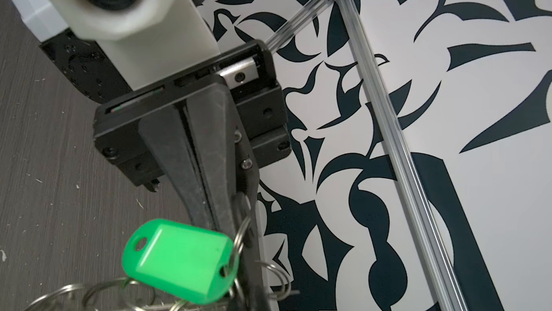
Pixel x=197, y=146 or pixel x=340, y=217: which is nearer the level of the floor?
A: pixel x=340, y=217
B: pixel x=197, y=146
A
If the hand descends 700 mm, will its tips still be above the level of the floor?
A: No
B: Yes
A
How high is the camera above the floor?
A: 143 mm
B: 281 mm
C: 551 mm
C
